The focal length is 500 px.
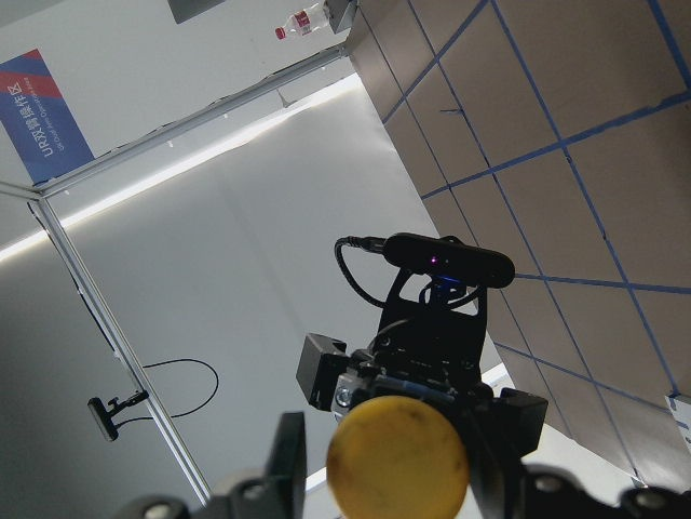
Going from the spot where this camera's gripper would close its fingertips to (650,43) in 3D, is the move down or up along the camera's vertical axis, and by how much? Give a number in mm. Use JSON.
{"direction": "up", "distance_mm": 284}

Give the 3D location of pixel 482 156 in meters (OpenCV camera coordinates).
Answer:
(0.264, -0.203, 0.988)

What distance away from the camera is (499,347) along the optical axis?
4.773 feet

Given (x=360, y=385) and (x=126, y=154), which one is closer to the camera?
(x=360, y=385)

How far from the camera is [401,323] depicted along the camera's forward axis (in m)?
0.324

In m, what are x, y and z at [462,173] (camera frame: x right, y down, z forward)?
(0.253, -0.189, 1.105)

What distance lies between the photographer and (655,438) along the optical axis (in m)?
0.903

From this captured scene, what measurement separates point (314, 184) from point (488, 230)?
131.7cm

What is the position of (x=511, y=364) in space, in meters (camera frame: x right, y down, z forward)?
(0.464, 0.299, 1.426)

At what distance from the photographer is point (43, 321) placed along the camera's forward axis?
223.5cm

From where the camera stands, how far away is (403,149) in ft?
4.512

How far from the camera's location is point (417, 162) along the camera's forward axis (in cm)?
133.1

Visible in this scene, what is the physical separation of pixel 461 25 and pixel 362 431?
83.3cm

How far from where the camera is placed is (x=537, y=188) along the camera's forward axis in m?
0.864

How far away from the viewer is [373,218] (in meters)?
2.360

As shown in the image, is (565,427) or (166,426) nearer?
(565,427)

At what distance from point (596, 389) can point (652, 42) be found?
73.0 cm

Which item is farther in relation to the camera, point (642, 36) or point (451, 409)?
point (642, 36)

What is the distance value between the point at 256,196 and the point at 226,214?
162 millimetres

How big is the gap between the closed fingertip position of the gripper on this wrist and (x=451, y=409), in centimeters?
5.9

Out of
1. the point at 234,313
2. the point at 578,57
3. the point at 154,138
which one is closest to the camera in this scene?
the point at 578,57

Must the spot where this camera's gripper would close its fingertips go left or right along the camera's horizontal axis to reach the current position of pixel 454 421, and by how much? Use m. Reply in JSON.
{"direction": "right", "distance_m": 0.020}

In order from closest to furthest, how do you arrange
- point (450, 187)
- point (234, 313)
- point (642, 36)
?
point (642, 36), point (450, 187), point (234, 313)

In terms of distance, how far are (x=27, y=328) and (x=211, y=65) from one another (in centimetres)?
149.7

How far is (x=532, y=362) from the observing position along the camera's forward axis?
1.271 m

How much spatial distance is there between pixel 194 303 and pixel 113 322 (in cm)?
93.4

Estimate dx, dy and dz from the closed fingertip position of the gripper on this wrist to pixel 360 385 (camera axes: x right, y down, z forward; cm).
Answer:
(-0.6, 0.0, 6.9)
